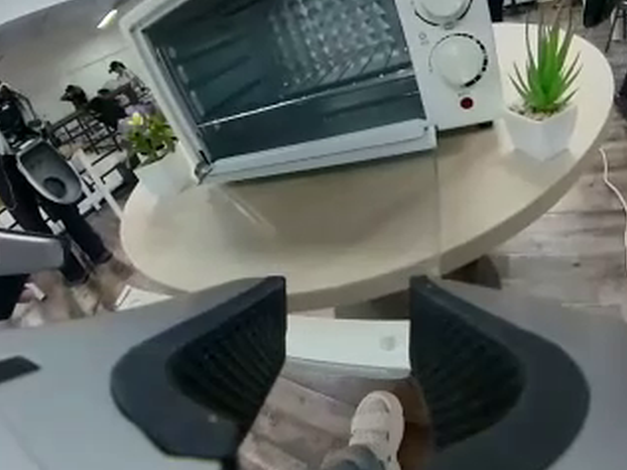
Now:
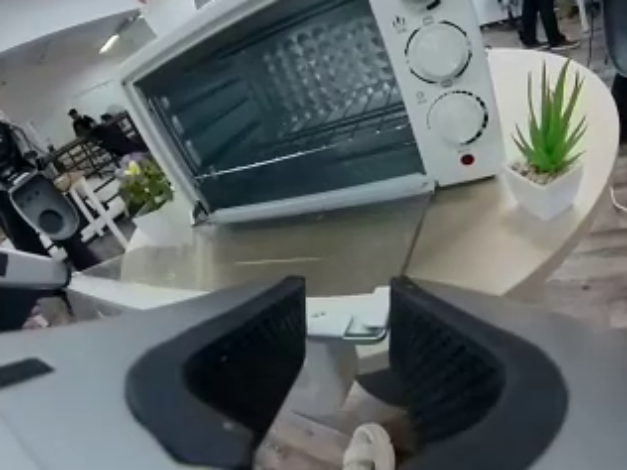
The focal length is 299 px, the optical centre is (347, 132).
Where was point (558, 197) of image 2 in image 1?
[553, 139]
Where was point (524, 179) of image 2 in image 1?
[521, 117]
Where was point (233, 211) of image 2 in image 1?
[234, 162]
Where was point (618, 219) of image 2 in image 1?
[610, 200]
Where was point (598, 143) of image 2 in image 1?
[592, 96]
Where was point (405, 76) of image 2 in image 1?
[409, 18]
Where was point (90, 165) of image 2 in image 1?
[86, 140]
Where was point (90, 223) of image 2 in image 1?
[87, 196]
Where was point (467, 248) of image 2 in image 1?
[465, 186]
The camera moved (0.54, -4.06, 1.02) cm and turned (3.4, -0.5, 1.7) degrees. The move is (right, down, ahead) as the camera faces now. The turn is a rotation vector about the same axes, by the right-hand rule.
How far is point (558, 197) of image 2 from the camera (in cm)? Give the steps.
Match in image 1: (553, 139)
Lens distortion: too large to triangulate
Estimated depth ≈ 21.2 cm
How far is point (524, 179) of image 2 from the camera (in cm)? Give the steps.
Match in image 1: (521, 117)
Lens distortion: too large to triangulate
Estimated depth ≈ 22.2 cm
